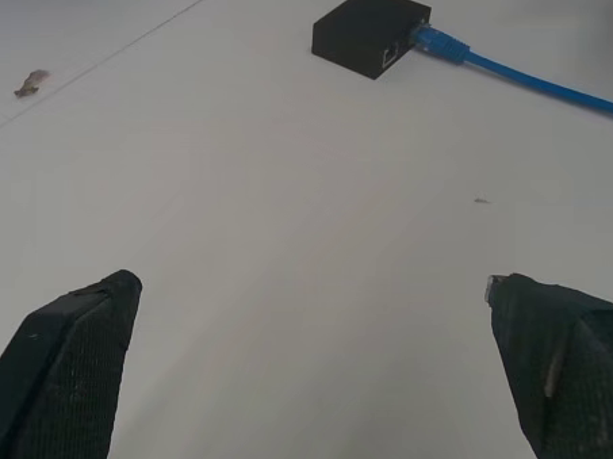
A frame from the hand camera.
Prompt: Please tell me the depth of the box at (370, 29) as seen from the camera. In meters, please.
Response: 0.294

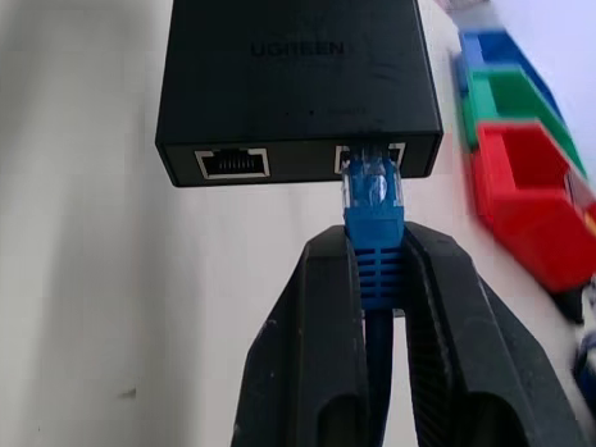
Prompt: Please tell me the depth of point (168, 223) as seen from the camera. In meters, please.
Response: 0.217

